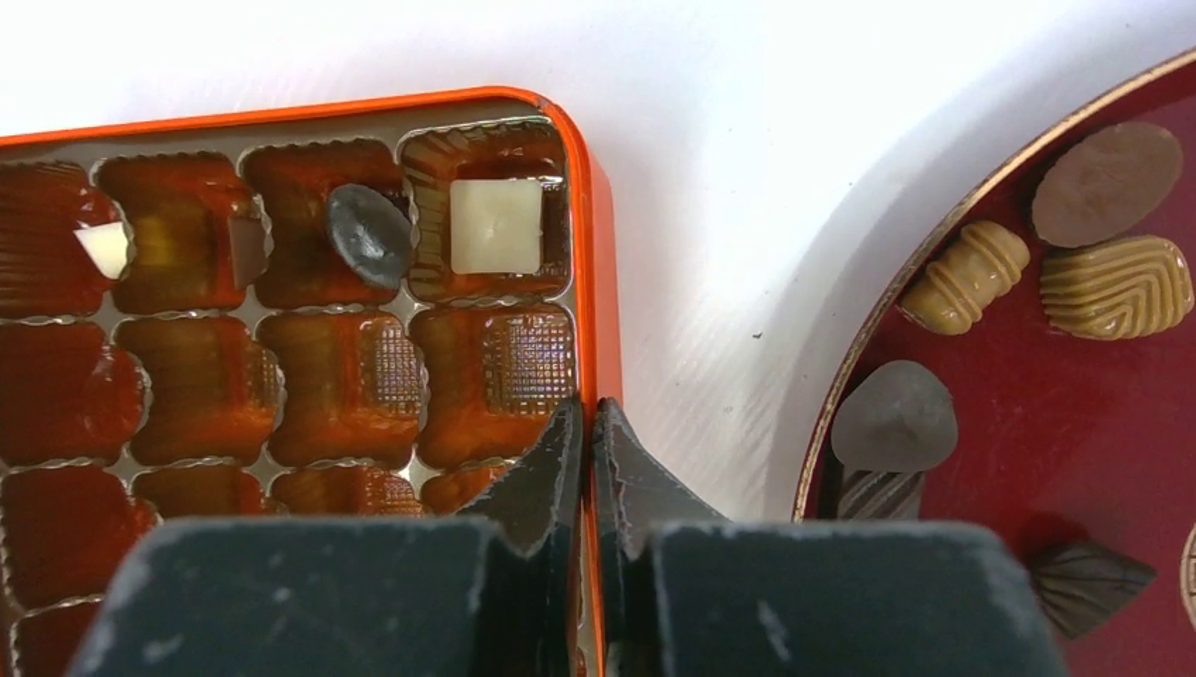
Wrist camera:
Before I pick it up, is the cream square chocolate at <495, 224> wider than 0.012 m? Yes
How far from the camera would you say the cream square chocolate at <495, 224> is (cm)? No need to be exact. 16 cm or so.
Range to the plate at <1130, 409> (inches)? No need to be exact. That's 7 in.
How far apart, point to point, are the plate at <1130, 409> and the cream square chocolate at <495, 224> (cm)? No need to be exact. Looks like 19 cm.
